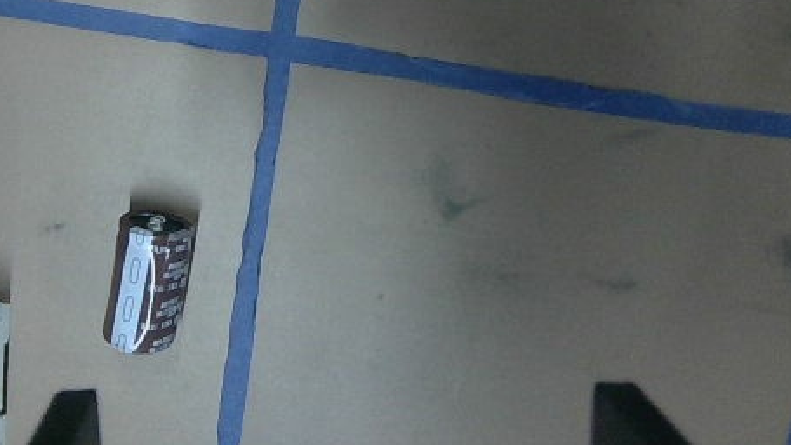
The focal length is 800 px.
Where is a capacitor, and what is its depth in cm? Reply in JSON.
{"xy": [150, 284], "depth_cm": 31.4}
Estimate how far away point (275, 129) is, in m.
0.333
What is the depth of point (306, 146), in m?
0.333
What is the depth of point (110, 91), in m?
0.334
